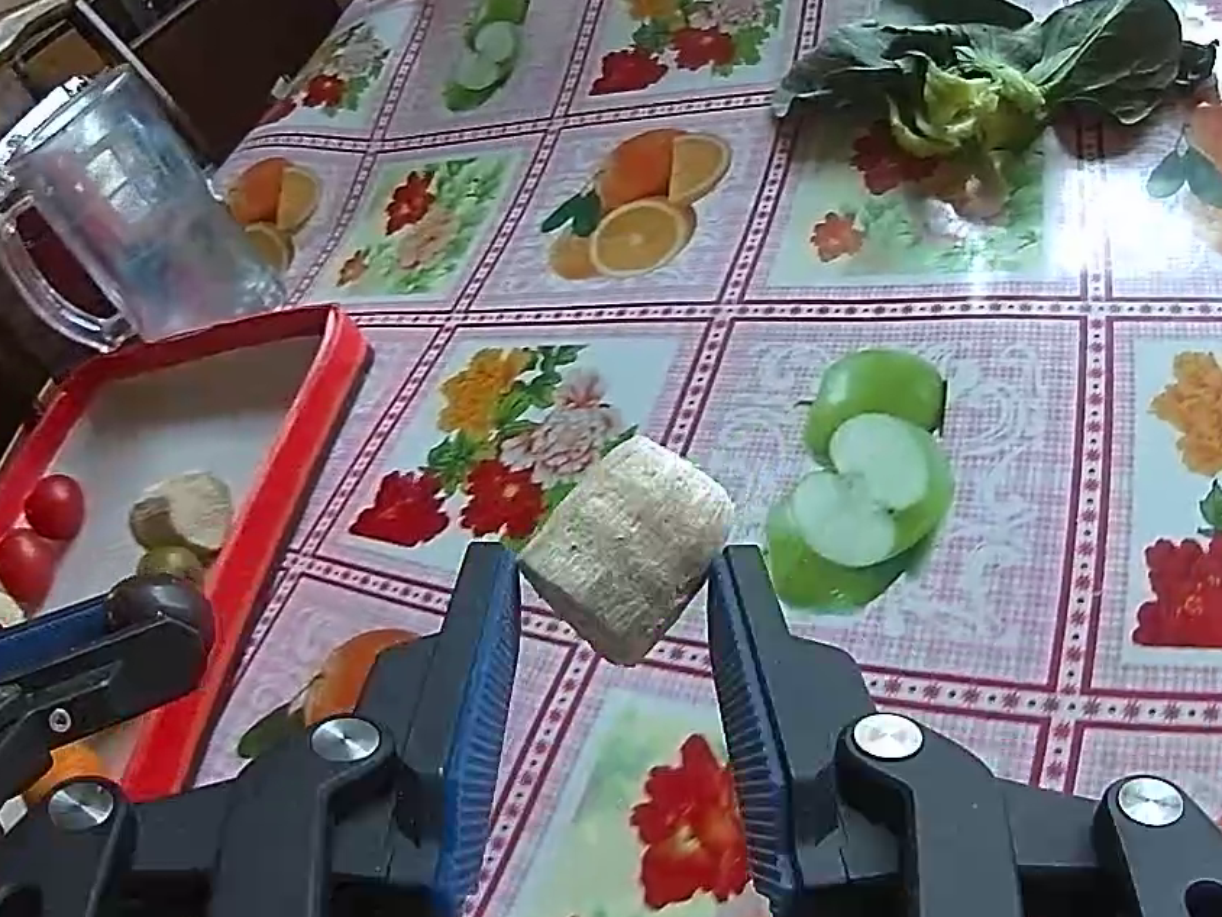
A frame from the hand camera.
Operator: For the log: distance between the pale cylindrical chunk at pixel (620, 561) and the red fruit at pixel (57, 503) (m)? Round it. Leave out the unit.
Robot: 0.36
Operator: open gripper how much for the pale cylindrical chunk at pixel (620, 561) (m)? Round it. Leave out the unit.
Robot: 0.03
